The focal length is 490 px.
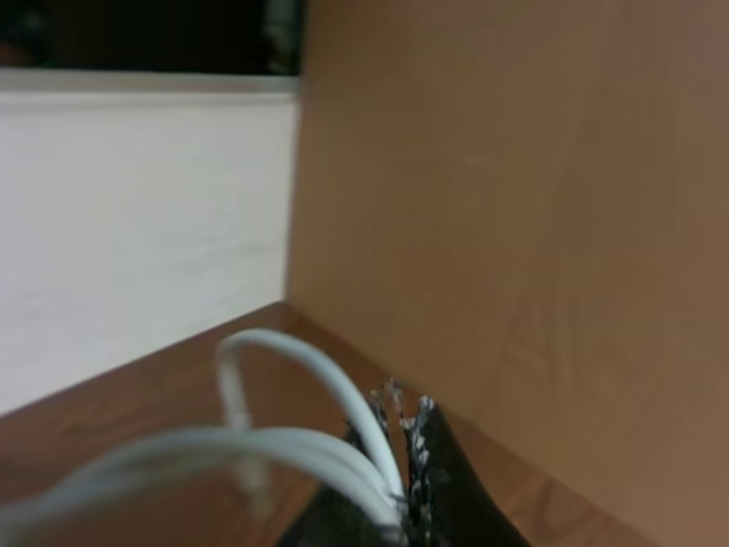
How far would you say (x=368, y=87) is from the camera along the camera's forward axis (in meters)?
0.647

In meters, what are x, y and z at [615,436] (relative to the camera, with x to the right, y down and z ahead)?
(0.301, 0.195, 0.570)

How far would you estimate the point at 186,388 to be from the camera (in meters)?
0.701

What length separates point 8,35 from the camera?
20.54 inches

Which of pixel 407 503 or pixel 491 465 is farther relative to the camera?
pixel 491 465

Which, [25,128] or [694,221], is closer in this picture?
[694,221]

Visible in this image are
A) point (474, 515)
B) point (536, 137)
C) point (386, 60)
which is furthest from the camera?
point (386, 60)

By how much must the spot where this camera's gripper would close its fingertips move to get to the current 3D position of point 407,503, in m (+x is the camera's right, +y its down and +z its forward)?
(0.000, -0.006, -0.035)

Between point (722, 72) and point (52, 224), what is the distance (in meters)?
0.672

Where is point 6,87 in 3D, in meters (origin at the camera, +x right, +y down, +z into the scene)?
(-0.337, -0.176, 0.481)

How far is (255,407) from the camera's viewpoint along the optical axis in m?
0.689

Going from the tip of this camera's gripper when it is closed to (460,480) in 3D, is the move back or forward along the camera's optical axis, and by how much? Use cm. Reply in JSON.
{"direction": "back", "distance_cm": 3.0}

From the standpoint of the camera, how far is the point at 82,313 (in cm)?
61.9

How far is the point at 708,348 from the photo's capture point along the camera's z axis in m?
0.476

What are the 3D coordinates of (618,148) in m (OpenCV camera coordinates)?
(0.253, -0.124, 0.473)

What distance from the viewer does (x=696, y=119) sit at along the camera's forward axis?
42.3 cm

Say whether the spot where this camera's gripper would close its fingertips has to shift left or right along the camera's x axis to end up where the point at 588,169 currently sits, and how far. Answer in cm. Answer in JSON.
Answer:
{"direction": "right", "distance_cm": 22.9}

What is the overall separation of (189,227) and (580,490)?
0.628m

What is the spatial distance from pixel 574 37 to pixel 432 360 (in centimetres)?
45.2

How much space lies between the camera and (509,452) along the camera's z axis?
675 mm

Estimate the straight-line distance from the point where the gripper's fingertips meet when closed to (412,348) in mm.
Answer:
652

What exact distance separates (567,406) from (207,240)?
0.538 metres

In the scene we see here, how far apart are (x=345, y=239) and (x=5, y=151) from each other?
421 mm

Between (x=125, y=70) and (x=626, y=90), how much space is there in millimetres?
567

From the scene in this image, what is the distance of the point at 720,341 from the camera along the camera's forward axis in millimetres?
466

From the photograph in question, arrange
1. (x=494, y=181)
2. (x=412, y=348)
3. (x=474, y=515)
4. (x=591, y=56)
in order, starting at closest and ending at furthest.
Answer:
(x=474, y=515) → (x=591, y=56) → (x=494, y=181) → (x=412, y=348)

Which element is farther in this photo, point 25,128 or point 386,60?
point 386,60
